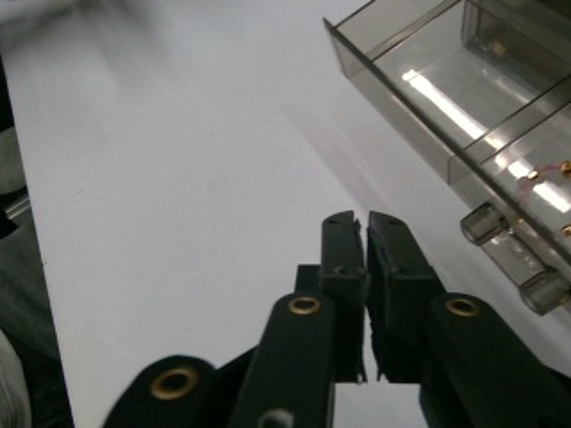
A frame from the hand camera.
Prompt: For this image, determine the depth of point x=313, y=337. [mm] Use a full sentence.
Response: In this image, the depth of point x=313, y=337 is roughly 61 millimetres.

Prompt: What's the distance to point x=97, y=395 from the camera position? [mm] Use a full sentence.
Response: Looking through the camera, point x=97, y=395 is about 181 millimetres away.

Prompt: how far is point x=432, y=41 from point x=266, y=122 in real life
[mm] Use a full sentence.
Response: A straight line from point x=266, y=122 to point x=432, y=41 would be 105 millimetres long.

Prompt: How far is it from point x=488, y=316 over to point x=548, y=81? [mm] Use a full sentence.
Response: The Euclidean distance from point x=488, y=316 to point x=548, y=81 measures 154 millimetres.

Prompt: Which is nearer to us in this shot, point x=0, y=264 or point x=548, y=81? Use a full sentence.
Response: Between point x=548, y=81 and point x=0, y=264, the nearer to the camera turns out to be point x=548, y=81.

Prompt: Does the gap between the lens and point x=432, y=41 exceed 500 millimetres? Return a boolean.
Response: false

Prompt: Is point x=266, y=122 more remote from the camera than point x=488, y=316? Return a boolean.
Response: true

